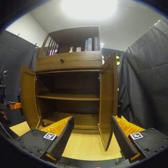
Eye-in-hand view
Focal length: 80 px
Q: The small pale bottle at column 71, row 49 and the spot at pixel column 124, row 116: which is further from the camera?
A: the spot at pixel column 124, row 116
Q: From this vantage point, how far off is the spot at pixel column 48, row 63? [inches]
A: 18.2 in
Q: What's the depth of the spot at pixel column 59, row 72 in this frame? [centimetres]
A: 47.2 cm
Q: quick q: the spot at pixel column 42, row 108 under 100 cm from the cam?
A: yes
